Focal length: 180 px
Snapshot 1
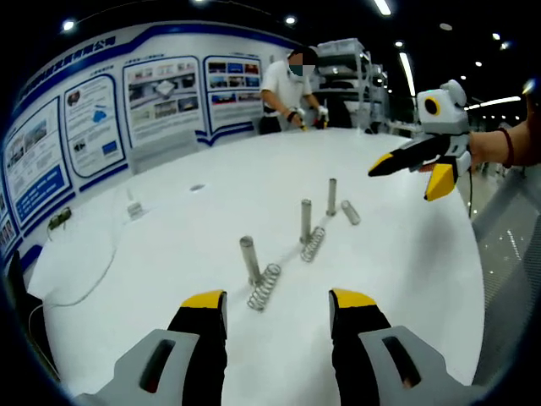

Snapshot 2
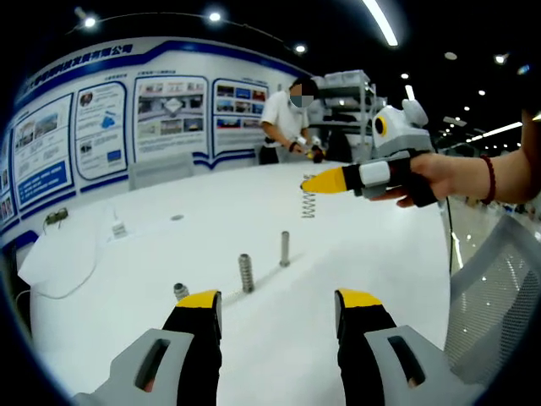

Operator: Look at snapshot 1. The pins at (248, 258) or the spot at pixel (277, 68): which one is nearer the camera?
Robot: the pins at (248, 258)
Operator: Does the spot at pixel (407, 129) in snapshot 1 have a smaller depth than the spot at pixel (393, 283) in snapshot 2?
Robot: no
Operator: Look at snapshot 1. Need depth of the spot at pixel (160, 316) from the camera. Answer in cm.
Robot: 13.3 cm
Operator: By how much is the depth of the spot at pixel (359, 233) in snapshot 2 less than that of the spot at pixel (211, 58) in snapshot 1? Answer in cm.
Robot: 124.2 cm
